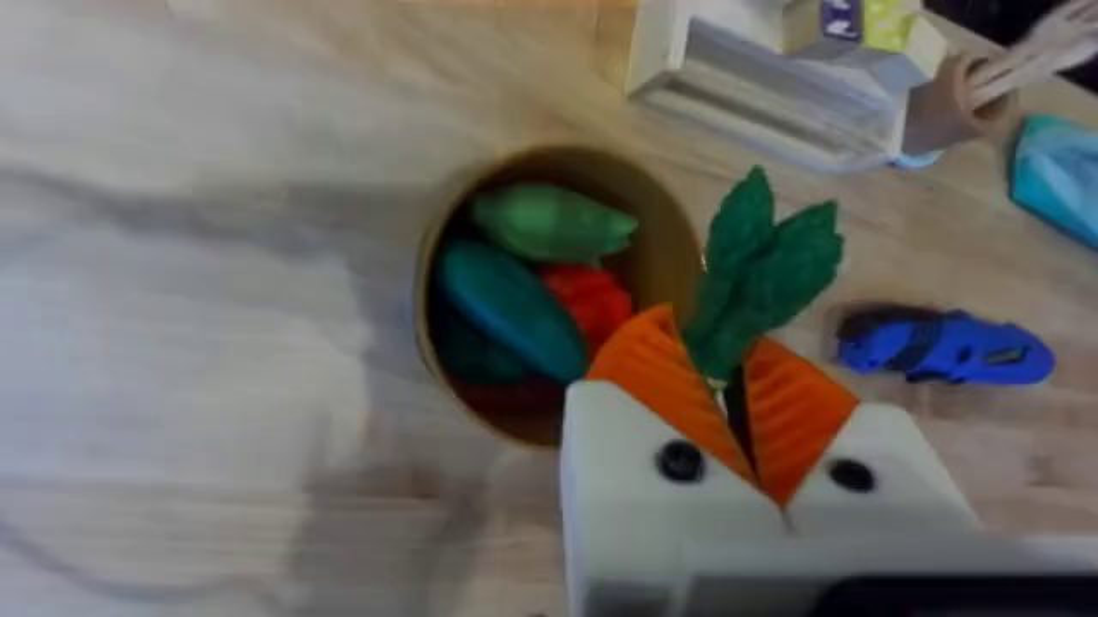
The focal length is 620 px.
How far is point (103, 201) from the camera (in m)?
0.29
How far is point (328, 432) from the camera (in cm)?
32.4
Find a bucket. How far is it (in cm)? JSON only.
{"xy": [450, 343], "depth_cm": 27.9}
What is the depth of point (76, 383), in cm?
28.2
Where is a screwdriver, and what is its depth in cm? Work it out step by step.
Location: (944, 348)
Opposite edges: (943, 380), (949, 310)
Size in pixels = sqrt((949 - 943)^2 + (380 - 310)^2) = 70 px
True size ≈ 5.3 cm
Distance from the camera = focal length * true size / size in pixels = 620 * 5.3 / 70 = 46.9 cm
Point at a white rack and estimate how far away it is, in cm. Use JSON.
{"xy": [781, 77], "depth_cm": 38.6}
